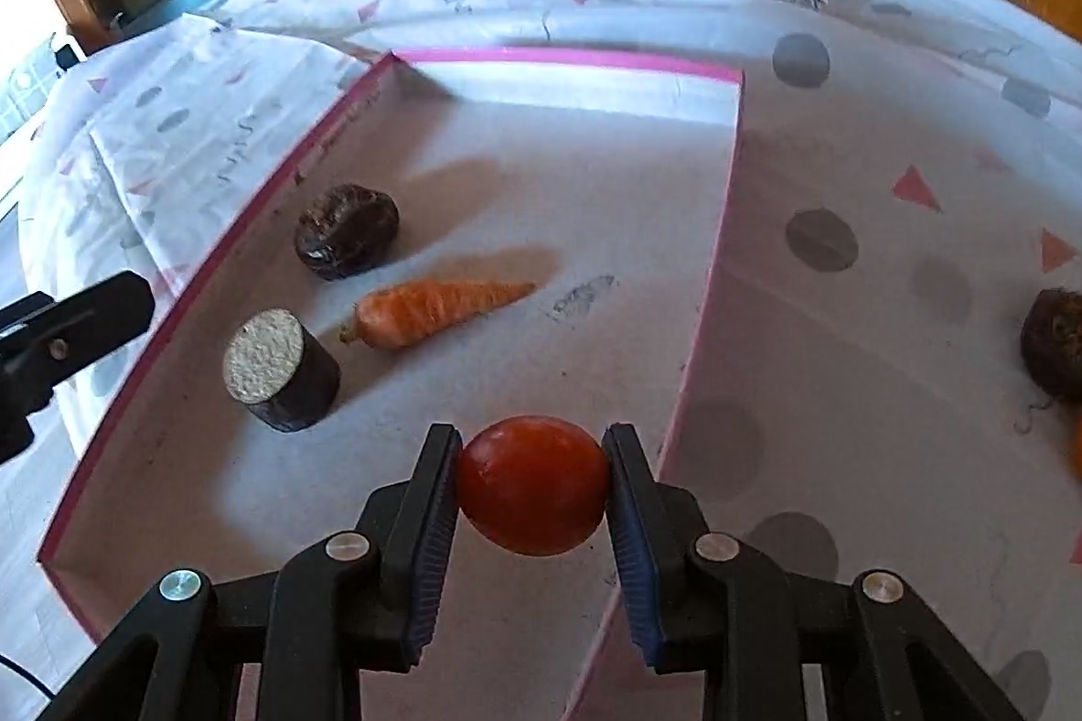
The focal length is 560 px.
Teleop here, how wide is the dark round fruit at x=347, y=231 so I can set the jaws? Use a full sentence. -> Edge to edge, the dark round fruit at x=347, y=231 spans 4.1 cm.
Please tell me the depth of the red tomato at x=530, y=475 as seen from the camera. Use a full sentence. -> The red tomato at x=530, y=475 is at a depth of 10.0 cm.
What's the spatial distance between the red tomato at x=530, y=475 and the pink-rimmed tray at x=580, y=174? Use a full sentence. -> The Euclidean distance from the red tomato at x=530, y=475 to the pink-rimmed tray at x=580, y=174 measures 15.4 cm.
